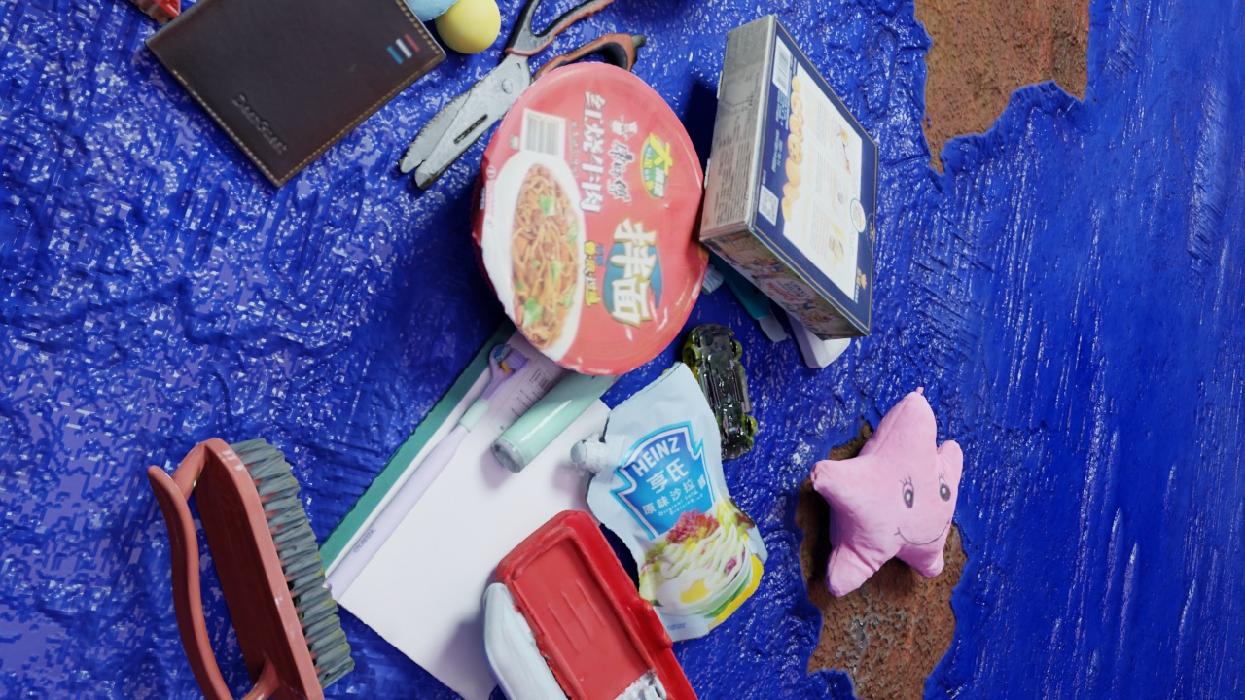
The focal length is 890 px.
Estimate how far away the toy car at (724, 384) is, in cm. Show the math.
Edge pixels: (699, 325), (750, 450)
Physical size ≈ 10.2 cm
Size in pixels = sqrt((750 - 699)^2 + (450 - 325)^2) = 135 px
Distance from the camera = focal length * physical size / size in pixels = 890 * 10.2 / 135 = 67.2 cm
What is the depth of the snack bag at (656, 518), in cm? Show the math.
Edge pixels: (619, 404), (725, 619)
Physical size ≈ 17.0 cm
Size in pixels = sqrt((725 - 619)^2 + (619 - 404)^2) = 240 px
Distance from the camera = focal length * physical size / size in pixels = 890 * 17.0 / 240 = 63.0 cm
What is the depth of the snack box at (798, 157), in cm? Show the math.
Edge pixels: (763, 17), (864, 335)
Physical size ≈ 25.2 cm
Size in pixels = sqrt((864 - 763)^2 + (335 - 17)^2) = 334 px
Distance from the camera = focal length * physical size / size in pixels = 890 * 25.2 / 334 = 67.1 cm
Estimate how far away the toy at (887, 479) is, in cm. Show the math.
Edge pixels: (922, 388), (922, 575)
Physical size ≈ 16.0 cm
Size in pixels = 575 - 388 = 187 px
Distance from the camera = focal length * physical size / size in pixels = 890 * 16.0 / 187 = 76.1 cm
